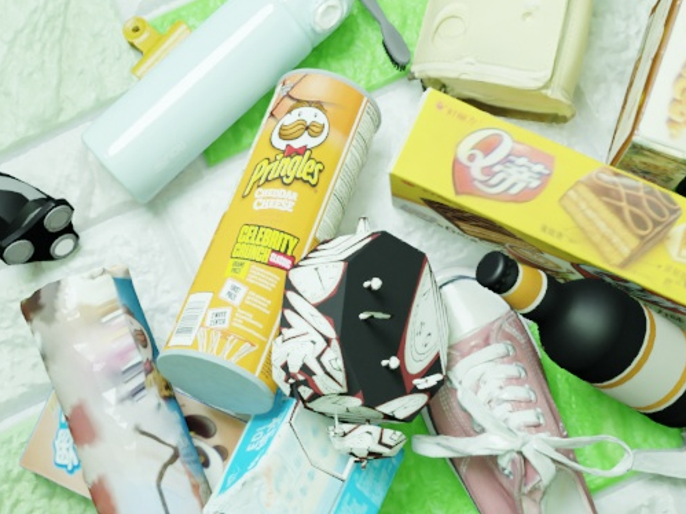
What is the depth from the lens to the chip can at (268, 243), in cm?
80.1
